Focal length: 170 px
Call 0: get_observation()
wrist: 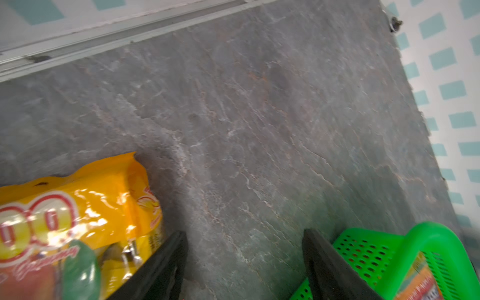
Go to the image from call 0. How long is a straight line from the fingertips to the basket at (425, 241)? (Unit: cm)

19.4 centimeters

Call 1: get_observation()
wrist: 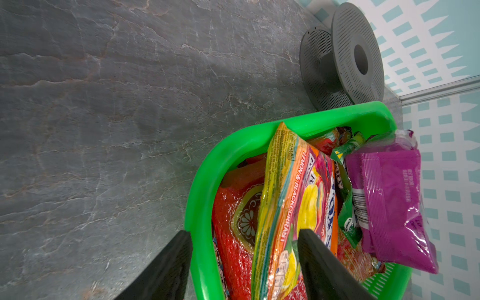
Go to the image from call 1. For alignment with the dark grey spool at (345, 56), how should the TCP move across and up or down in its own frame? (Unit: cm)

17.7 centimeters right, 8.6 centimeters up

